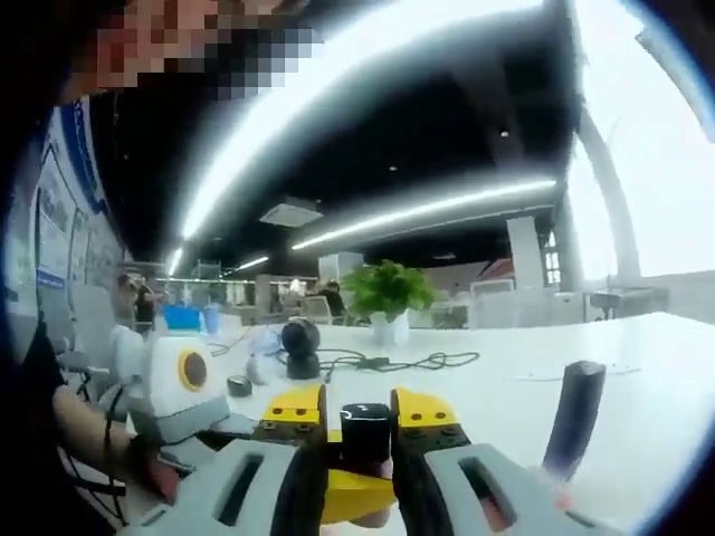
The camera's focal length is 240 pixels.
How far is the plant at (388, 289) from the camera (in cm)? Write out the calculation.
True size ≈ 27.7 cm
Opposite edges: (351, 301), (424, 279)
Apparent size = √((424 - 351)² + (301 - 279)²) = 76 px
Depth = focal length · true size / apparent size = 240 · 27.7 / 76 = 87.5 cm
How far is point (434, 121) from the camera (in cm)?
212.5
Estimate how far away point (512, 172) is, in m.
2.946
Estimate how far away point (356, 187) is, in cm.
345.0
